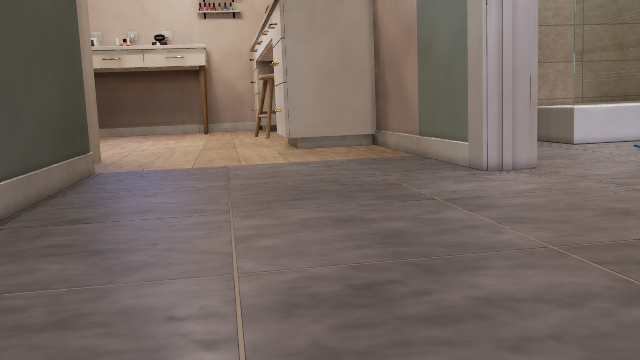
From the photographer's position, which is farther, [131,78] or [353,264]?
[131,78]

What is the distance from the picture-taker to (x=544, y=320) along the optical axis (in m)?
0.578

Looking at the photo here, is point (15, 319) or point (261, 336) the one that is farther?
point (15, 319)

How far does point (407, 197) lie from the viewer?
134.8 cm

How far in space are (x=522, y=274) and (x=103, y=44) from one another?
528.4cm

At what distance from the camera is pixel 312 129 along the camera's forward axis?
296.4cm

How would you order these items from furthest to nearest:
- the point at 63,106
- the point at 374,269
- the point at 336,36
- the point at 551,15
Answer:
the point at 551,15 → the point at 336,36 → the point at 63,106 → the point at 374,269

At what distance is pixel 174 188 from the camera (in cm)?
166.9

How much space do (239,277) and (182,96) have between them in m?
4.953

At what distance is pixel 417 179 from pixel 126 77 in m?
4.377

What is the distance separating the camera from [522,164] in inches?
70.27

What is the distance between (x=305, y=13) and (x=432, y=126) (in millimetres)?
1050

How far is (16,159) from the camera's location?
1401mm

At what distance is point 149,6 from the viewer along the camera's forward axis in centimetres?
533.8

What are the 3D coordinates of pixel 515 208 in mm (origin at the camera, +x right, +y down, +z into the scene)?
(394, 57, 1163)

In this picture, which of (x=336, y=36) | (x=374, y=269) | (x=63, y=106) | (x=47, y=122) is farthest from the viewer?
(x=336, y=36)

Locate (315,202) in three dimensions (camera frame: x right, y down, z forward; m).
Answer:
(-0.010, 0.052, 1.331)

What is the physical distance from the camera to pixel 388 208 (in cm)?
121.9

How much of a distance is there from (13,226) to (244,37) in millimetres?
4562

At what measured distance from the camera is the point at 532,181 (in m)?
1.520

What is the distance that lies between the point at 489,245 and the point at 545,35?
2.860m

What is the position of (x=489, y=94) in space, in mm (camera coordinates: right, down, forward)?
(511, -258, 1739)

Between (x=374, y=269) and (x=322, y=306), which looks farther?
(x=374, y=269)
